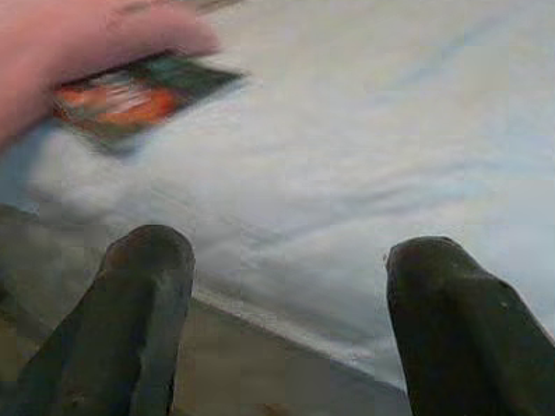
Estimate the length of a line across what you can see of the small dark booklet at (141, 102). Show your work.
Actual size ≈ 21.5 cm
Edge pixels: (70, 126), (236, 72)
Apparent size = √((236 − 70)² + (126 − 72)²) = 175 px
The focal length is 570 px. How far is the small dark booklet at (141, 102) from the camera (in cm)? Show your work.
Distance from the camera = focal length × actual size / apparent size = 570 × 21.5 / 175 = 70.0 cm
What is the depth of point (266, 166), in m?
0.529
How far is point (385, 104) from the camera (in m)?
0.592
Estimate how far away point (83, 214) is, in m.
0.605
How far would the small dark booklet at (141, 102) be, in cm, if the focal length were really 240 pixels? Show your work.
Distance from the camera = focal length × actual size / apparent size = 240 × 21.5 / 175 = 29.5 cm
